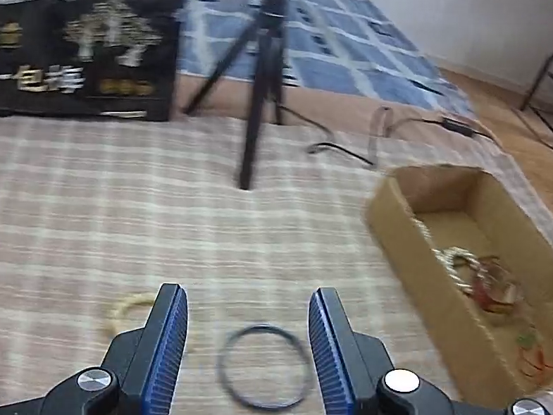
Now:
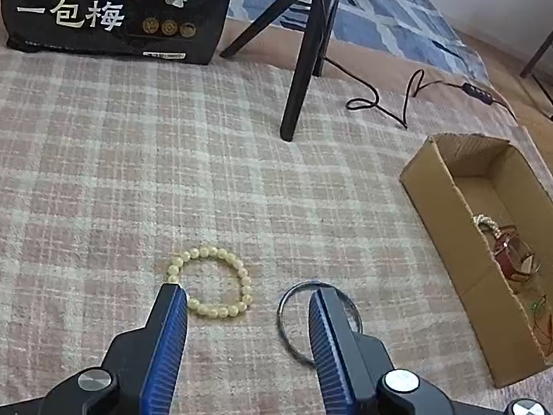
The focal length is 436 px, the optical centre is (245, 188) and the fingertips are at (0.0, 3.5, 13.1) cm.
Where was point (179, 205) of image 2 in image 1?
[126, 253]
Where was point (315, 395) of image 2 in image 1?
out of view
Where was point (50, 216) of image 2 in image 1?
[4, 264]
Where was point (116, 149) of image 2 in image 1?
[70, 202]
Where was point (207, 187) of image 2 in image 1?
[154, 236]
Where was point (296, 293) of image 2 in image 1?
[242, 337]
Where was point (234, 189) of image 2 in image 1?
[182, 237]
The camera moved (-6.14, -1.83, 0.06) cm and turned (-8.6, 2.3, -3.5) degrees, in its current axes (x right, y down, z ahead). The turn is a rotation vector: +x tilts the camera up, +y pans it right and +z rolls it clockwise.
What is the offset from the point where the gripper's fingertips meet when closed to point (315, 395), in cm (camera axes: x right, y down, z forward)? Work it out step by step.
In image 1: out of view, so can't triangulate
Depth ≈ 28.1 cm
Right of the camera ≈ 5.0 cm
Down from the camera ≈ 14.7 cm
From the fingertips = (right, down, depth) - fingertips = (5.0, 14.7, 28.1) - (0.0, 3.5, 13.1) = (5.0, 11.2, 15.0) cm
Between the fingers? no
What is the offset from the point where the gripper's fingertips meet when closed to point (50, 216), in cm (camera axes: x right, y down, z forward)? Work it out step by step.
In image 1: (4, 264)
Lens distortion: too large to triangulate
Depth ≈ 30.3 cm
Right of the camera ≈ -14.6 cm
Down from the camera ≈ 2.1 cm
From the fingertips = (right, down, depth) - fingertips = (-14.6, 2.1, 30.3) - (0.0, 3.5, 13.1) = (-14.6, -1.4, 17.2) cm
Between the fingers? no
